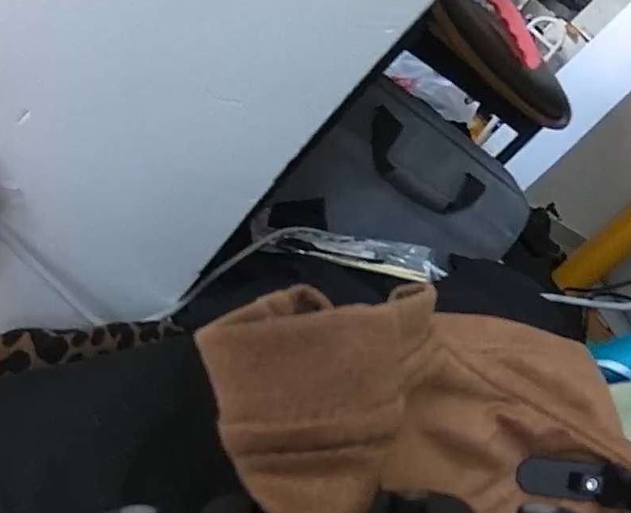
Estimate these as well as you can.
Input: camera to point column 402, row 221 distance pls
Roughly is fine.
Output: 66 cm from the camera.
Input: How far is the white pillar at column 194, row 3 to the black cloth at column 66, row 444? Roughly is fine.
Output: Around 24 cm.
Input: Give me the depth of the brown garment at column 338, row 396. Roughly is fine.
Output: The brown garment at column 338, row 396 sits about 10 cm away.
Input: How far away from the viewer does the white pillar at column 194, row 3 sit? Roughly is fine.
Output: Roughly 26 cm from the viewpoint.
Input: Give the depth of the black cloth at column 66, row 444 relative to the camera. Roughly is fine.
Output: The depth is 29 cm.
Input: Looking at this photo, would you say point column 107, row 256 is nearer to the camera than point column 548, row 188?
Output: Yes
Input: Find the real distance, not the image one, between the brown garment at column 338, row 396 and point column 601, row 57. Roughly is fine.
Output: roughly 200 cm
